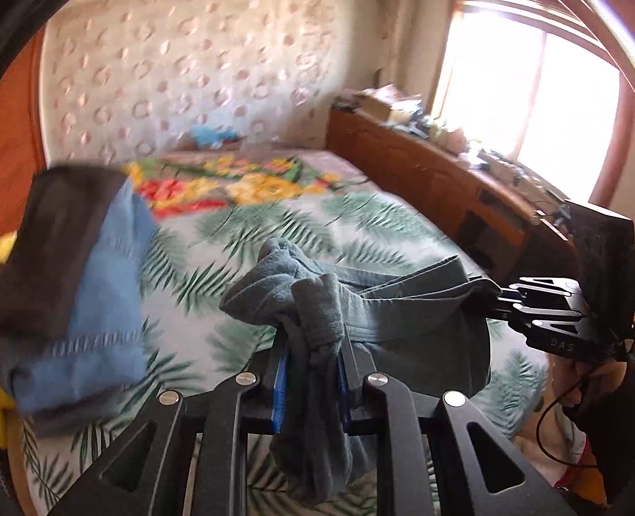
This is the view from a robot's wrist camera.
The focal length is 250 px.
[request] What's the z-distance of the spot at pixel (313, 85) from the camera?
[reply] Approx. 1.72 meters
[request] What is the distance between the camera and the spot at pixel (333, 108)?
[reply] Approx. 1.93 meters
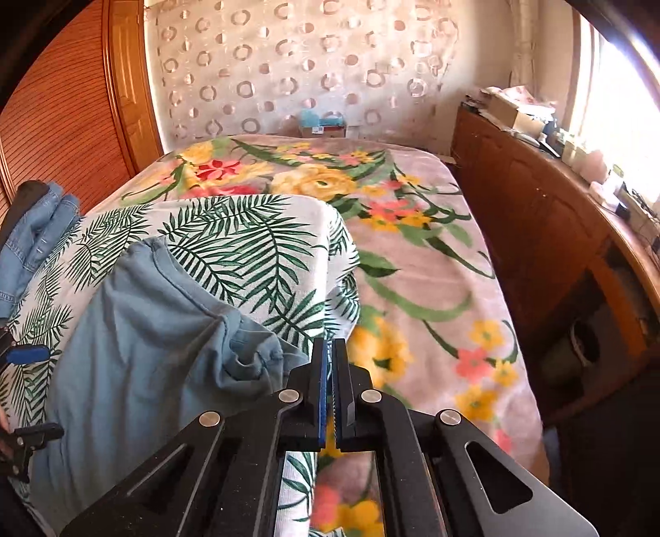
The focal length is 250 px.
[request] What's the z-distance of the spot at pixel (129, 400) from the camera?
[reply] Approx. 0.12 meters
[request] What is the distance between the camera and the spot at pixel (296, 386)?
[reply] Approx. 0.09 meters
